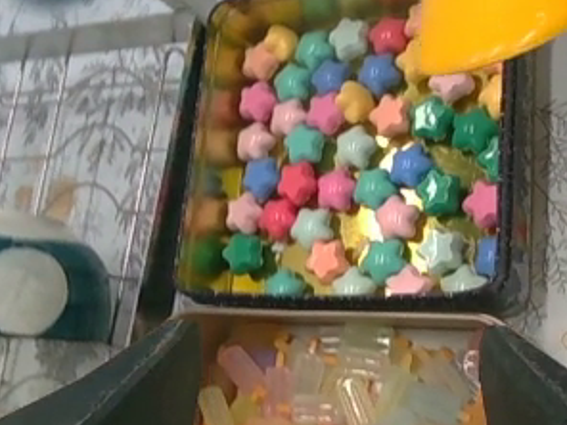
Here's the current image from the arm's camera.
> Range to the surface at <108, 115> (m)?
0.527 m
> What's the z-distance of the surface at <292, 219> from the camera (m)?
0.409 m
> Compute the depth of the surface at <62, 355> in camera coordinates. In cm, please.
48.7 cm
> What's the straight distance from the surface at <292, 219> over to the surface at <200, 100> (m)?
0.081 m
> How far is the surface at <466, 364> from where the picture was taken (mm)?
344 mm
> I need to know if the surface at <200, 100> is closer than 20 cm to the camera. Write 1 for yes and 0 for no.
0
